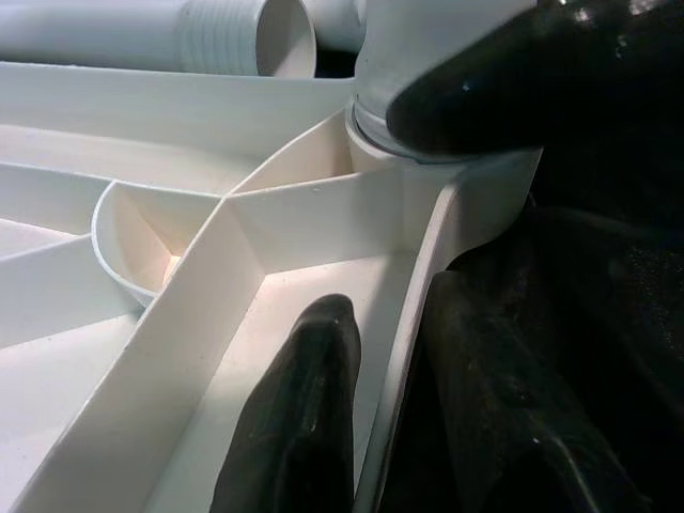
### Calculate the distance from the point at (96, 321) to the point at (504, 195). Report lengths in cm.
13.2 centimeters

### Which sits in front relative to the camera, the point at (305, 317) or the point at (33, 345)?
The point at (305, 317)

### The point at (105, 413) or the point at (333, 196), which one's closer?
The point at (105, 413)

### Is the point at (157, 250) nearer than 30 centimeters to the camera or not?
Yes

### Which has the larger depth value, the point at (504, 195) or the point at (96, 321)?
The point at (96, 321)

